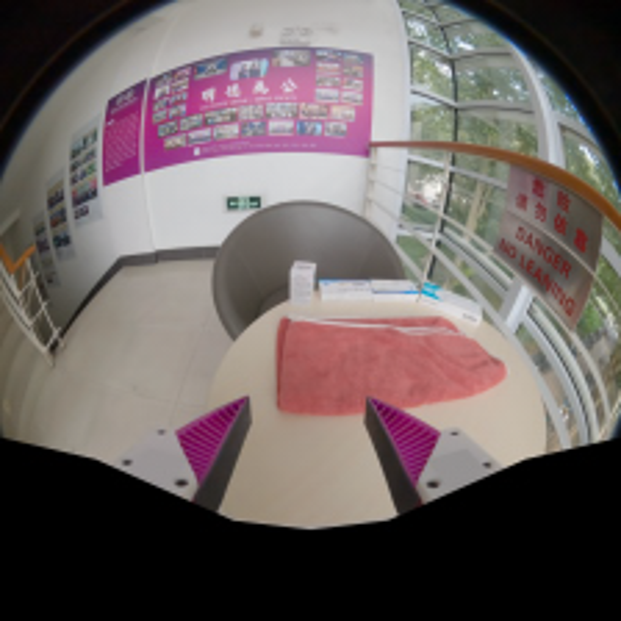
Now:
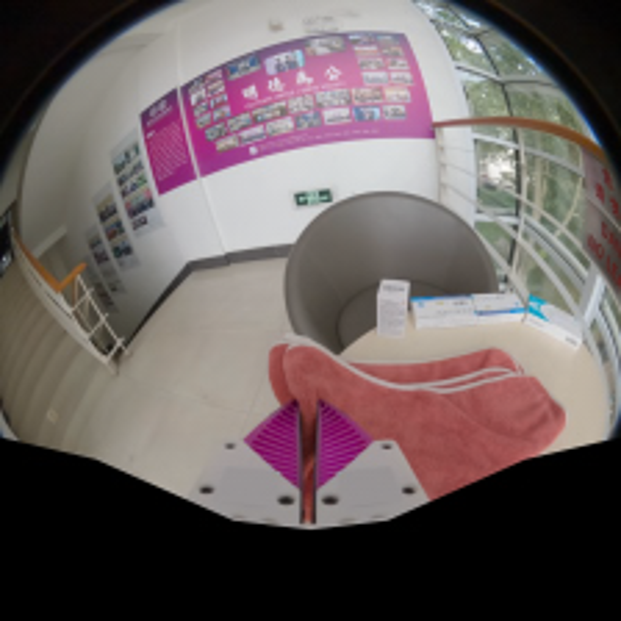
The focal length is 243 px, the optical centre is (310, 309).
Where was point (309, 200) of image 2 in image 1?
[239, 205]
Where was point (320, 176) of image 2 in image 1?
[253, 183]
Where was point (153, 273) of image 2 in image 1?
[87, 266]
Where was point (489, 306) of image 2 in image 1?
[384, 288]
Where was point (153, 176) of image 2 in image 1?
[102, 166]
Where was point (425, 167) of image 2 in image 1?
[354, 183]
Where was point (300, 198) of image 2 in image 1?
[232, 202]
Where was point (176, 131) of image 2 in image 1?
[133, 123]
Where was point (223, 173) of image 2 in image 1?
[165, 170]
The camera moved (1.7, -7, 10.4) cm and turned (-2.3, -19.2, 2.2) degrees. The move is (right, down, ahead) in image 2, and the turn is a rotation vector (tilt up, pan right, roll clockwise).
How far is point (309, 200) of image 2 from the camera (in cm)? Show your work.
Same point in image 1: (239, 205)
Lens distortion: too large to triangulate
Estimated depth ≈ 207.3 cm
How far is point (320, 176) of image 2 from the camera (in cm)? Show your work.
Same point in image 1: (253, 183)
Lens distortion: too large to triangulate
Estimated depth ≈ 189.6 cm
